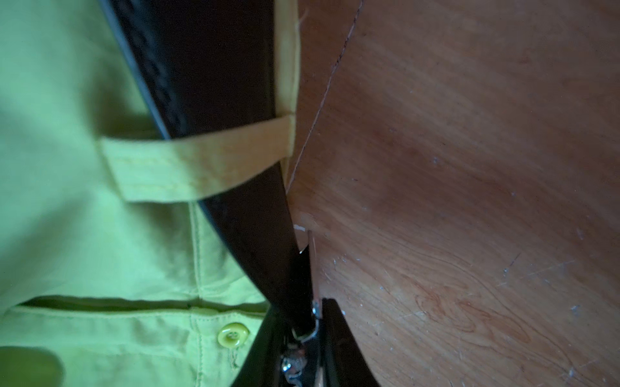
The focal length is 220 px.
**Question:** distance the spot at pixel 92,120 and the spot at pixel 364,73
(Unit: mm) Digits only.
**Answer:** 156

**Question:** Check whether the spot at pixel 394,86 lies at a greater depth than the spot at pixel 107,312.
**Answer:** Yes

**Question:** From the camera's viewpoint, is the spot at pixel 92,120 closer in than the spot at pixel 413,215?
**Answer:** Yes

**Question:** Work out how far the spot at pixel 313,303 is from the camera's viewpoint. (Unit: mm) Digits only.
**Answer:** 75

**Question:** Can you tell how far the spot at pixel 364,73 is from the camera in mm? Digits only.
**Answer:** 159

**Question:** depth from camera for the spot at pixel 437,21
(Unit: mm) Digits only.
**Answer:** 155

